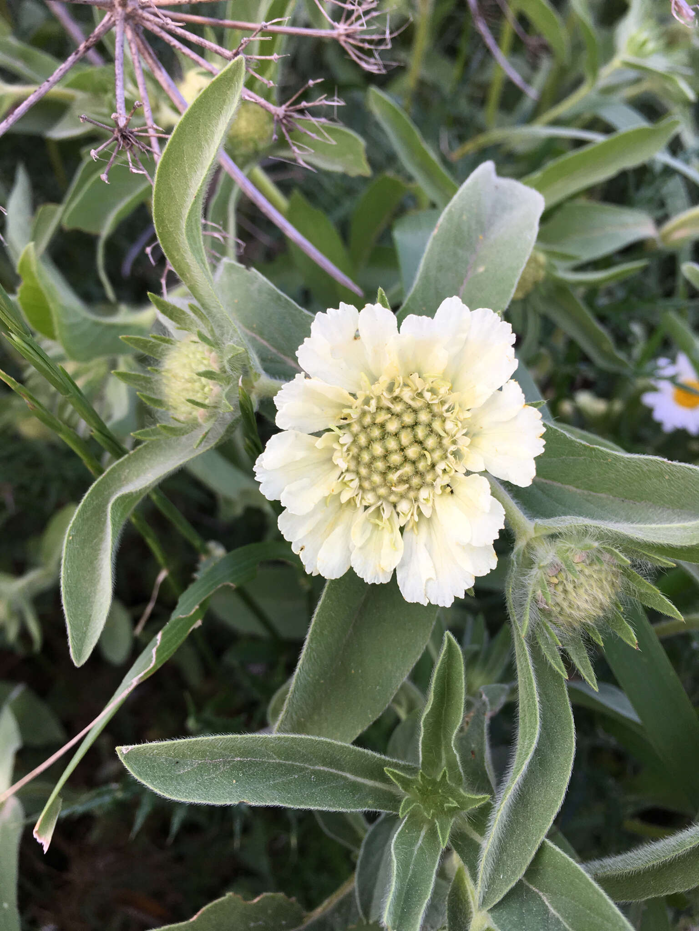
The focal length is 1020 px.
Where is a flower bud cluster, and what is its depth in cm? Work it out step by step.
Position in the image: (579, 594)
Endpoints: (514, 602), (672, 564)
Size in the image = √((672 - 514)² + (602 - 564)²) = 163 px
Physical size ≈ 2.8 cm
Depth = focal length · physical size / size in the image = 1020 · 2.8 / 163 = 17.5 cm
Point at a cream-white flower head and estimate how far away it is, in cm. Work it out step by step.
Position in the image: (401, 448)
Endpoints: (367, 579), (445, 300)
Size in the image = √((445 - 367)² + (579 - 300)²) = 290 px
Physical size ≈ 5.0 cm
Depth = focal length · physical size / size in the image = 1020 · 5.0 / 290 = 17.6 cm
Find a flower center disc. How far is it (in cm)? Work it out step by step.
Position in the image: (401, 443)
Endpoints: (363, 505), (440, 378)
Size in the image = √((440 - 363)² + (505 - 378)²) = 149 px
Physical size ≈ 2.6 cm
Depth = focal length · physical size / size in the image = 1020 · 2.6 / 149 = 17.8 cm
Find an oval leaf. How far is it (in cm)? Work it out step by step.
Position in the image: (265, 773)
Endpoints: (120, 759), (397, 787)
Size in the image = √((397 - 120)² + (787 - 759)²) = 278 px
Physical size ≈ 4.7 cm
Depth = focal length · physical size / size in the image = 1020 · 4.7 / 278 = 17.2 cm
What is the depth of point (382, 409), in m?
0.18
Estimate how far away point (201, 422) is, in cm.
18.4
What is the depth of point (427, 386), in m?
0.18
